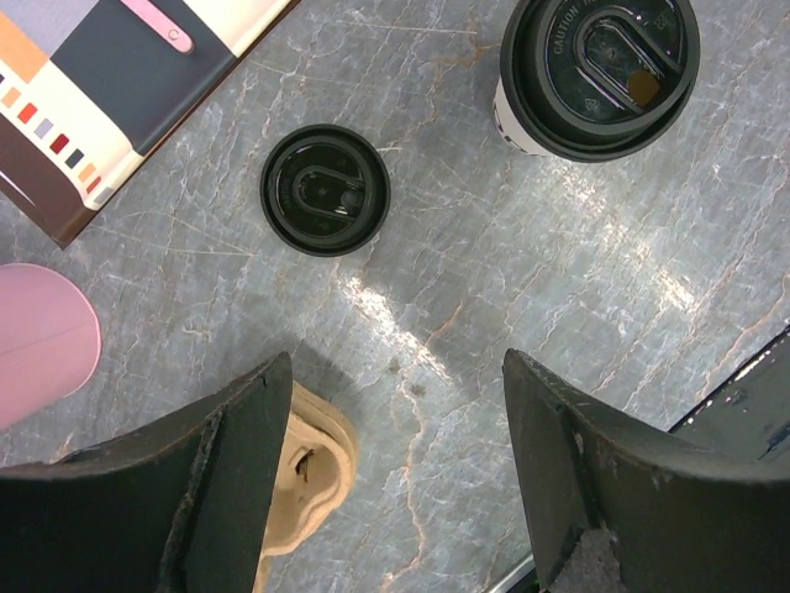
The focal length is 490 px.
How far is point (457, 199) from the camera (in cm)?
33.8
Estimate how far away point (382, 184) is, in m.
0.33
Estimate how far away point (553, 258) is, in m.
0.34
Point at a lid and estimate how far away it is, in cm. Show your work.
Location: (325, 179)
Opposite edges: (278, 143), (370, 236)
Size in the image = √((370 - 278)² + (236 - 143)²) = 131 px
True size ≈ 8.8 cm
Depth = focal length × true size / size in the image = 490 × 8.8 / 131 = 32.9 cm
